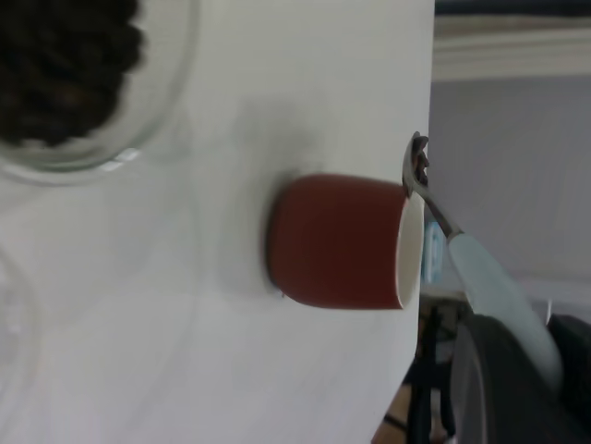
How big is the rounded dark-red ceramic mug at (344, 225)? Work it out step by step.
True size ~ 8.4 cm
Endpoints: (340, 308), (348, 176)
Size in pixels = sqrt((348 - 340)**2 + (308 - 176)**2) = 132 px
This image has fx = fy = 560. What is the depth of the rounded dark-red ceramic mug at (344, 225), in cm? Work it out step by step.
Distance from the camera = focal length * true size / size in pixels = 560 * 8.4 / 132 = 35.6 cm
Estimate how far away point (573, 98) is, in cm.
122.6
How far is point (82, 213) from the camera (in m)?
0.225
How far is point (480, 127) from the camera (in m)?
1.336
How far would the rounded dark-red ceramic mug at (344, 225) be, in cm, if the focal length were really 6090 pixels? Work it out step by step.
Distance from the camera = focal length * true size / size in pixels = 6090 * 8.4 / 132 = 387.5 cm
